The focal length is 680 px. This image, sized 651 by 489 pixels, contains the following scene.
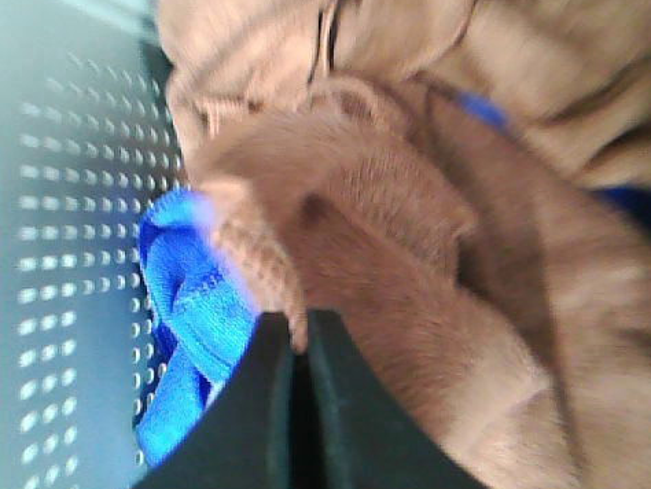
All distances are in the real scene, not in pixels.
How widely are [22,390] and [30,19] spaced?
0.399ft

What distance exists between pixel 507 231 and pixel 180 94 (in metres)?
0.14

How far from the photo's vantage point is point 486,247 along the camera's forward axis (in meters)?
0.23

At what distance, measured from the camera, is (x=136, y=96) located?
275 millimetres

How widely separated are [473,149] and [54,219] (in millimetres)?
148

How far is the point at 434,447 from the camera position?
0.08m

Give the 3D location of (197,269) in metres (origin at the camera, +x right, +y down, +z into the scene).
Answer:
(-0.051, 0.010, 0.267)

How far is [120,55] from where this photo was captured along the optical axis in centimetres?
26.2

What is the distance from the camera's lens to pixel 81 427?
24.8 cm

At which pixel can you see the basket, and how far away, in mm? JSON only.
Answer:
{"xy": [63, 198], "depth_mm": 236}

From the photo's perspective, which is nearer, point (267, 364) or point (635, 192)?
point (267, 364)

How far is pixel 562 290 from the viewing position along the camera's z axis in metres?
0.23

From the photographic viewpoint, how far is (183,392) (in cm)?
27.5

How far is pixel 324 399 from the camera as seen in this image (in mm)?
90

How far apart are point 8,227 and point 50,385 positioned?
57 mm

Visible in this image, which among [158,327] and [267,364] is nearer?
[267,364]

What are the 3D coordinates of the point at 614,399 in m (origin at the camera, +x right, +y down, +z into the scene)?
(0.090, 0.048, 0.223)

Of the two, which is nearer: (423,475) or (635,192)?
(423,475)
